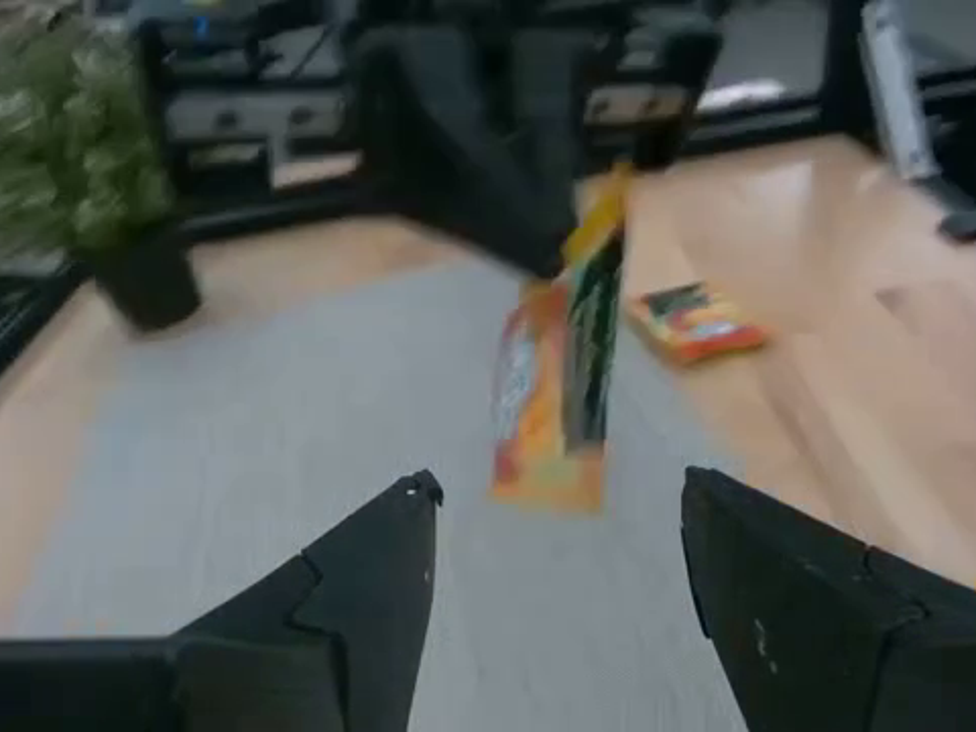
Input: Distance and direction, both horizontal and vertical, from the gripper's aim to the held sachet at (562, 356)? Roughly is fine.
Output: 7 mm to the right and 5 mm up
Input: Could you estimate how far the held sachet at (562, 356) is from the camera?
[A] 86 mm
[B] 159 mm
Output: B
